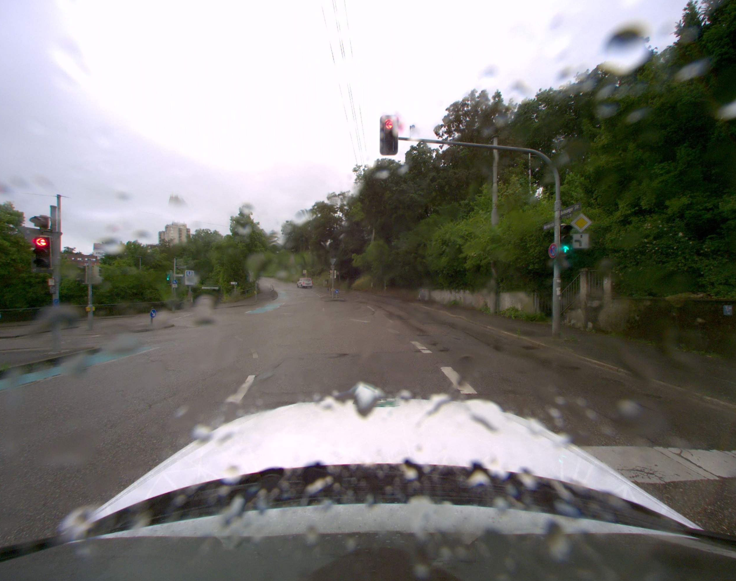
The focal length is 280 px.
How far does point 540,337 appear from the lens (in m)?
8.23

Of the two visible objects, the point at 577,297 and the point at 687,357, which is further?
the point at 577,297

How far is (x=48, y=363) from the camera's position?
7.01 metres

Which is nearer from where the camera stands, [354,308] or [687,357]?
[687,357]

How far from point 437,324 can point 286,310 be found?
1133cm

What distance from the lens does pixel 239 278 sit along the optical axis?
33921 mm

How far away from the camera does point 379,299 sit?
30121mm

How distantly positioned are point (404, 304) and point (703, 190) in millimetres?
17911

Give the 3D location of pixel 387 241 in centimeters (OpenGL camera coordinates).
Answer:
(270, 651, -3820)

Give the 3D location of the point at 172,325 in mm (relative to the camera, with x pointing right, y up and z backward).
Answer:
(-9512, -1654, -13927)

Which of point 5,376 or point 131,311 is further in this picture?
point 131,311

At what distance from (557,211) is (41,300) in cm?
3645

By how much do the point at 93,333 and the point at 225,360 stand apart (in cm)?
1090

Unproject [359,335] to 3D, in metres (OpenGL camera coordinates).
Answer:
(-0.28, -1.50, -9.60)

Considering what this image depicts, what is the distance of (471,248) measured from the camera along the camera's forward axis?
1644 cm

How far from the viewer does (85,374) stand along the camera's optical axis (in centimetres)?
591

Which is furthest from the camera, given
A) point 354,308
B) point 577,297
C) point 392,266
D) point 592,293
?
point 392,266

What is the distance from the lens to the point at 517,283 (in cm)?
1316

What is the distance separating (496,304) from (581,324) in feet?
18.4

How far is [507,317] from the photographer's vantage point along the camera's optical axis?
42.6 ft

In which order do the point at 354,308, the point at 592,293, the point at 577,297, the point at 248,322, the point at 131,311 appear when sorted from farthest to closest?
the point at 131,311 → the point at 354,308 → the point at 248,322 → the point at 577,297 → the point at 592,293

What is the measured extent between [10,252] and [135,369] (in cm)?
2587

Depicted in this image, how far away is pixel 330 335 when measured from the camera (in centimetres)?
960
